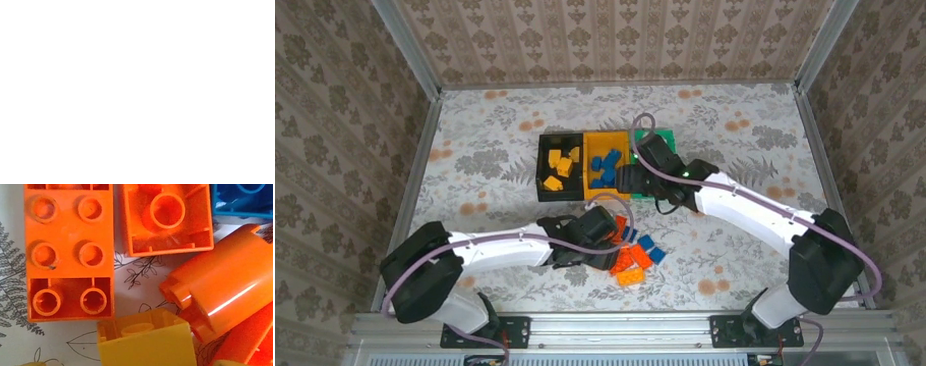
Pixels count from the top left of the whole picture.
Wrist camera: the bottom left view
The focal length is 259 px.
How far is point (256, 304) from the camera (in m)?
0.10
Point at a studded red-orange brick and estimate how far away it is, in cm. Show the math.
Position in the image: (68, 231)
Opposite edges: (25, 232), (113, 231)
Apparent span = √((113 − 25)² + (232 − 231)²) = 88 px
Real span ≈ 3.1 cm
Depth = focal length × real span ÷ apparent span = 259 × 3.1 ÷ 88 = 9.1 cm
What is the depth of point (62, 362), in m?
0.11
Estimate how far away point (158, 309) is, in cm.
11.5
